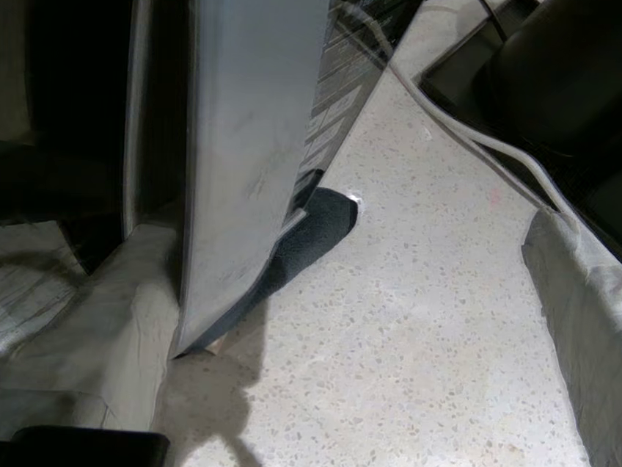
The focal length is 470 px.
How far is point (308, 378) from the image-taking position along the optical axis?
10.95 inches

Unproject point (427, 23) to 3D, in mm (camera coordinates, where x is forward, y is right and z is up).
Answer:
(481, 118, 213)

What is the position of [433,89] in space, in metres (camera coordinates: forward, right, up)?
(0.428, 0.110, 0.130)

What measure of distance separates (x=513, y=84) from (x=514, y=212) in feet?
0.386

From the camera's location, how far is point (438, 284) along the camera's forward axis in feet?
1.099

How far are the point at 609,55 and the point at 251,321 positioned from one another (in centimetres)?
32.1

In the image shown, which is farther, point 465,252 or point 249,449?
point 465,252

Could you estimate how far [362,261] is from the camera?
32.5 centimetres

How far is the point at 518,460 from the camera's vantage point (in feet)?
0.954

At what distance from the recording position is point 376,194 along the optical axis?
0.355 metres

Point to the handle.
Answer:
(243,146)

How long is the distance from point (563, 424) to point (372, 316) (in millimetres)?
152

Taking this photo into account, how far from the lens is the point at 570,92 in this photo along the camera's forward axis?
37.9cm

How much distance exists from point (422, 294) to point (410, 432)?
92 mm

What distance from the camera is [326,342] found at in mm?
291

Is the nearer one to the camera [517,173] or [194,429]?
[194,429]

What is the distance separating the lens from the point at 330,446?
26.3 cm
